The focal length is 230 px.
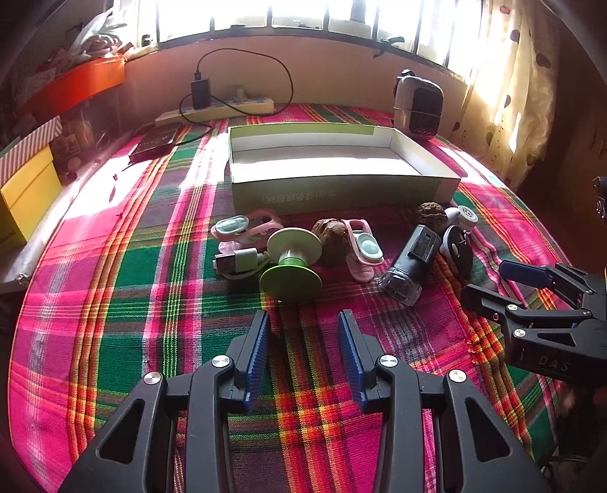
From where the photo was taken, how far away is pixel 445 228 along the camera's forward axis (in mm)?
183

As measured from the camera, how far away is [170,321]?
0.121 metres

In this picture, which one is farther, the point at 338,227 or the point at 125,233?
the point at 125,233

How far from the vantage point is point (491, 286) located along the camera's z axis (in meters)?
0.155

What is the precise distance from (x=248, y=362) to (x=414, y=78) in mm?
485

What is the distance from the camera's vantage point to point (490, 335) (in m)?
0.125

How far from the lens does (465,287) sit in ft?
0.455

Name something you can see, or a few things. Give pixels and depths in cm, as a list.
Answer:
- counter (133, 303): 12.5 cm
- pink clip (362, 246): 14.3 cm

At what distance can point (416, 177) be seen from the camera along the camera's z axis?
0.635ft

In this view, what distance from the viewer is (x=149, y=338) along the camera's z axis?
0.365 feet

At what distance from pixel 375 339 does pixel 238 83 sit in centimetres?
60.6

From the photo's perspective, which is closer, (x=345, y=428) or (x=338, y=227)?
(x=345, y=428)

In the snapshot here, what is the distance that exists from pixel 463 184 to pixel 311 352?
33.0 centimetres

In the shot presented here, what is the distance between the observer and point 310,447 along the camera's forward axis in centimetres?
8.3

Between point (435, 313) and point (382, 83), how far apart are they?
2.133ft

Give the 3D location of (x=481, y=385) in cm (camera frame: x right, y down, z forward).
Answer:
(11.3, 8.2, 10.0)

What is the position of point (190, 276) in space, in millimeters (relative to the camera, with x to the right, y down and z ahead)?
(-76, 13, 144)

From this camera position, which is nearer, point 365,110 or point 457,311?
point 457,311
